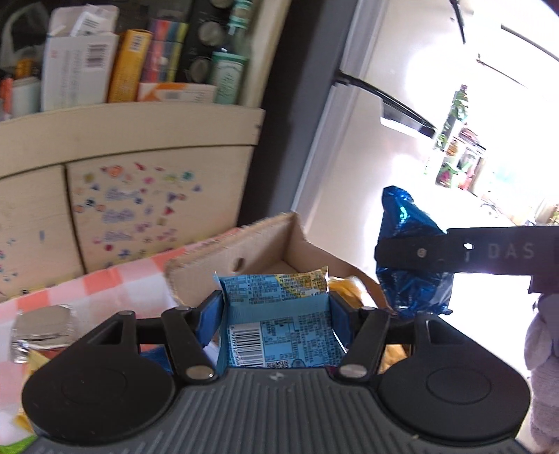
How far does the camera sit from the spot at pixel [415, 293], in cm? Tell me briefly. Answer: Roughly 12.7 centimetres from the viewpoint.
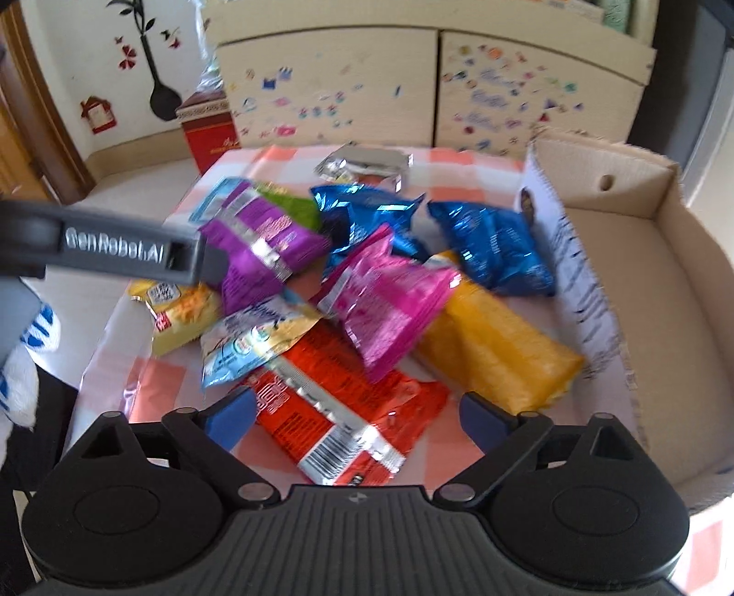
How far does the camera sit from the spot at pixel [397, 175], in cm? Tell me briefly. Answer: Roughly 29.8 centimetres from the viewpoint.
